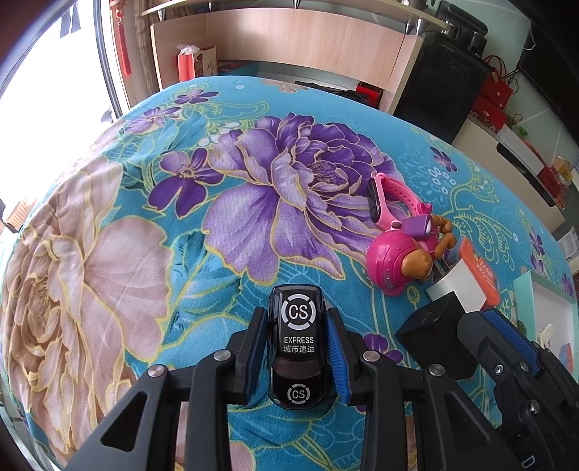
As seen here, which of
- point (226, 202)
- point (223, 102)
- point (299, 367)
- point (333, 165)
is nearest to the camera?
point (299, 367)

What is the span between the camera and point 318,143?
210 millimetres

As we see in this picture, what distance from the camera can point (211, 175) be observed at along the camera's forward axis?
0.169 metres

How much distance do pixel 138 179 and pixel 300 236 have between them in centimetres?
15.3

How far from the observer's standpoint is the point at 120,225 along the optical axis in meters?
0.138

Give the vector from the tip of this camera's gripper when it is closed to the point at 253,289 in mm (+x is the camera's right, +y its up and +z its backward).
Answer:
(-24, 14, -2)

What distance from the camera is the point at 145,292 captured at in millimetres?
121

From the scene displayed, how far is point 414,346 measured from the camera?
0.118m

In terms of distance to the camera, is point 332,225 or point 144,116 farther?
point 144,116

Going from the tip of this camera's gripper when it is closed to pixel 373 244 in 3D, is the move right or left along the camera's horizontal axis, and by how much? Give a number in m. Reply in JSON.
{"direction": "right", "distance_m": 0.048}

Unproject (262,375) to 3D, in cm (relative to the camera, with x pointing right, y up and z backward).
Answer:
(-1.7, -6.6, -10.9)

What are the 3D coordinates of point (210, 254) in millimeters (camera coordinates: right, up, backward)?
(-55, 1, -140)

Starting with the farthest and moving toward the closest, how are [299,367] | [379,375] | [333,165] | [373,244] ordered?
[333,165], [373,244], [299,367], [379,375]

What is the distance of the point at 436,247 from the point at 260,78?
1.219 feet

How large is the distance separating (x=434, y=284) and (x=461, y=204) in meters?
0.137

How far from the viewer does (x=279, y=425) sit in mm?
96

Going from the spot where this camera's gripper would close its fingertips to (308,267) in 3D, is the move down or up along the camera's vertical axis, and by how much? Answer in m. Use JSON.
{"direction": "up", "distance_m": 0.027}

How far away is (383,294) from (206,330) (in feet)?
0.380

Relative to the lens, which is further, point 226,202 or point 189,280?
point 226,202

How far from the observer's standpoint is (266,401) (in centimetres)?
10.2

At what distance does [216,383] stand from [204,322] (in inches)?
2.43

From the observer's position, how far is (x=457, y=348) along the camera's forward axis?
3.64 inches

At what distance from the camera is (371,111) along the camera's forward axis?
270 millimetres

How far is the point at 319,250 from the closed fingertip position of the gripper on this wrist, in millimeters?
47

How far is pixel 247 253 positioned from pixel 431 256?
12.7 cm

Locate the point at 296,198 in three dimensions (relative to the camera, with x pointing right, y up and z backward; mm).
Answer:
(2, 44, -170)

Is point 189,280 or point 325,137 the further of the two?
point 325,137
